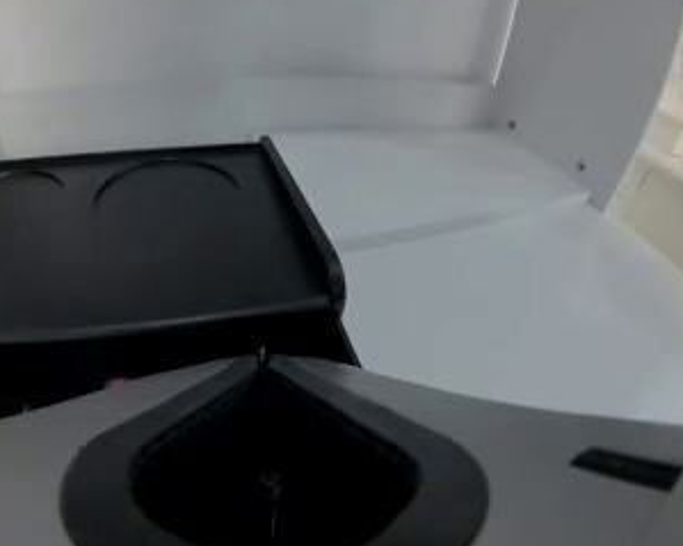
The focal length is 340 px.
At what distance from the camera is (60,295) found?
0.364ft

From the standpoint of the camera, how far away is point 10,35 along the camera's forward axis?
0.584ft

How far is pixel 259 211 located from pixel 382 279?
0.371ft

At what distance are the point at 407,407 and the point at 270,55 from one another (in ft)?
1.205

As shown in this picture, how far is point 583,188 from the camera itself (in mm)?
417

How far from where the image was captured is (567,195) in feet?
1.281

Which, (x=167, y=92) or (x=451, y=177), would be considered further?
(x=451, y=177)

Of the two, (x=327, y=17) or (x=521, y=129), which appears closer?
(x=327, y=17)

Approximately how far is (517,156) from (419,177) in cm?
20.0

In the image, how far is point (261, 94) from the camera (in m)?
0.345

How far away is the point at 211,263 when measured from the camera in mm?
143

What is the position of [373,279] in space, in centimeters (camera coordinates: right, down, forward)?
(2.3, 0.5, 25.1)

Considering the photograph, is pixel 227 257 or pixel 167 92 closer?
pixel 227 257

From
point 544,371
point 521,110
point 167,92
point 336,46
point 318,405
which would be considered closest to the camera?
point 318,405

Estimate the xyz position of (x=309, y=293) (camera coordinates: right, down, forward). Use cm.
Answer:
(-1.3, 0.9, 14.2)

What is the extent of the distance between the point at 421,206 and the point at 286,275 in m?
0.201

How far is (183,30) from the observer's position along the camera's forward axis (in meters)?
0.261

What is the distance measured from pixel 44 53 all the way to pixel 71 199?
8.89 inches

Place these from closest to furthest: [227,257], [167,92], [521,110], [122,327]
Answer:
1. [122,327]
2. [227,257]
3. [167,92]
4. [521,110]

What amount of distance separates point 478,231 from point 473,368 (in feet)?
0.484

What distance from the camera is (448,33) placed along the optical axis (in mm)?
396

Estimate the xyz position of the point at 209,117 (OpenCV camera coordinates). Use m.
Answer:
(-0.145, -0.171, 0.335)

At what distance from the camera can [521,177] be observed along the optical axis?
0.400 m
